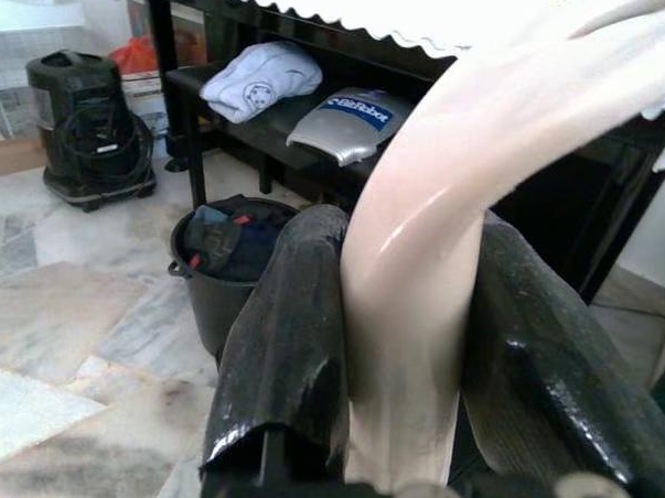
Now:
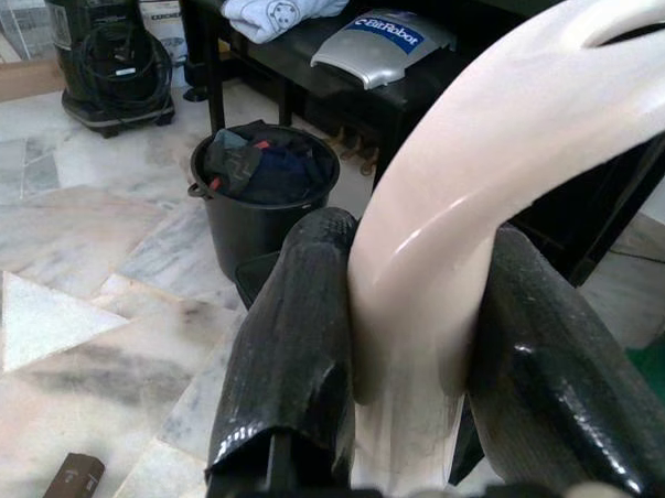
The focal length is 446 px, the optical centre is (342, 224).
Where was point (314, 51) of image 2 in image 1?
[290, 130]
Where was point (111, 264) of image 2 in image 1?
[89, 346]
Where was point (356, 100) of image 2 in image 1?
[333, 171]
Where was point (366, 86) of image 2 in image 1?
[341, 163]
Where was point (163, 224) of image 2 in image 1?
[144, 299]
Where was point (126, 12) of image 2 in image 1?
[108, 94]
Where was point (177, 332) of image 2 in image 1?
[157, 416]
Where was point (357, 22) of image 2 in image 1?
[330, 102]
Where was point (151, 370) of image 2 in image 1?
[129, 461]
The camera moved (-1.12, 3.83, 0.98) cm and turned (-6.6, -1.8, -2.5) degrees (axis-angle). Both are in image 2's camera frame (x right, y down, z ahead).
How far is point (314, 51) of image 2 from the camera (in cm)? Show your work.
Match in image 1: (290, 130)
Lens distortion: small
With the camera's turn undone = (290, 130) rotated by (6.6, 1.8, 2.5) degrees = (308, 73)
Disparity in y = 73 - 51 = 22 px
Pixels from centre = 73 - 224 = -151 px
Depth = (focal length * move down - pixels from centre * move ahead) / disparity = (446 * 3.83 - (-151) * 0.98) / 22 = (1708.18 - (-147.98)) / 22 = 1856.16 / 22 = 84.4 cm
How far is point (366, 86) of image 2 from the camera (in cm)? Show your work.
Match in image 1: (341, 163)
Lens distortion: small
With the camera's turn undone = (341, 163) rotated by (6.6, 1.8, 2.5) degrees = (359, 110)
Disparity in y = 110 - 86 = 24 px
Pixels from centre = 110 - 224 = -114 px
Depth = (focal length * move down - pixels from centre * move ahead) / disparity = (446 * 3.83 - (-114) * 0.98) / 24 = (1708.18 - (-111.72)) / 24 = 1819.9 / 24 = 75.8 cm
